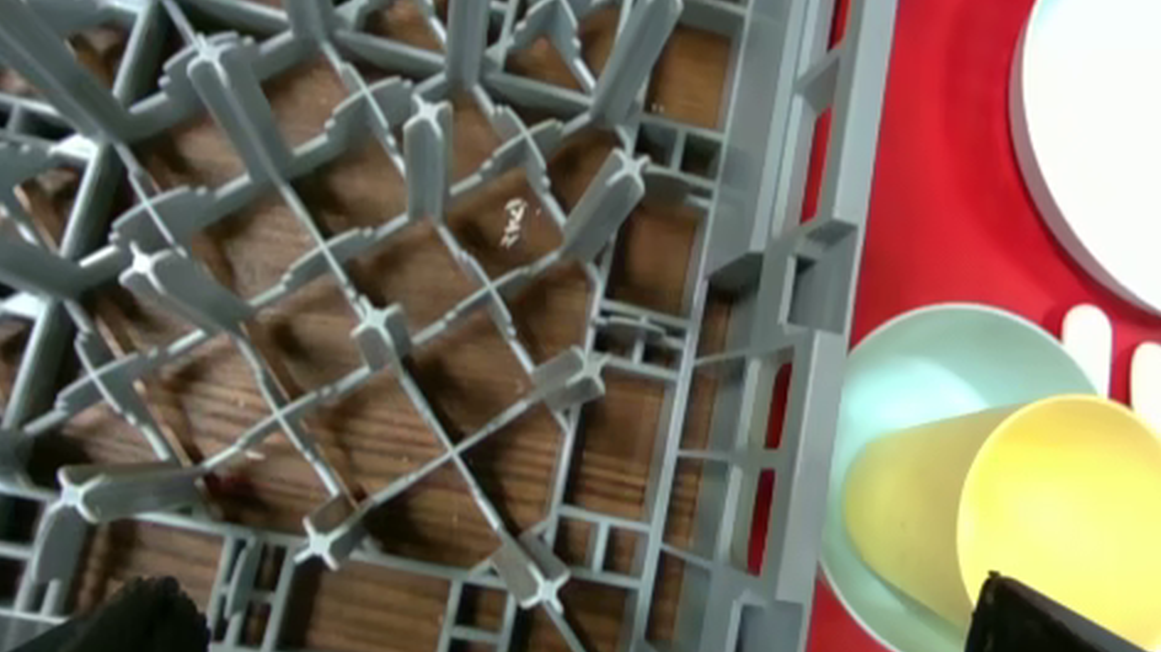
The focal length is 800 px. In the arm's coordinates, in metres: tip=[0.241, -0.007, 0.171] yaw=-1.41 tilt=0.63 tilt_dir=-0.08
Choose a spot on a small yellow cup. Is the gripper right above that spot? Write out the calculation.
Small yellow cup: pixel (1036, 493)
Where the gripper would land: (491, 518)
Gap right in the image ~ 0.163 m
Gap up in the image ~ 0.011 m
Image right, in the arm's axes = (cos(yaw), sin(yaw)) = (cos(-1.41), sin(-1.41)) = (0.160, -0.987)
Image up, in the arm's axes = (-sin(yaw), cos(yaw)) = (0.987, 0.160)
Move = gap right * image right + gap up * image up = 0.163 * (0.160, -0.987) + 0.011 * (0.987, 0.160) = (0.037, -0.159) m
New position = tip + move = (0.241, -0.007) + (0.037, -0.159) = (0.278, -0.166) m
Length of the move = sqrt(0.037**2 + (-0.159)**2) = 0.163 m
Lined up (within 0.02 m)? 0.163 >= 0.02, so no
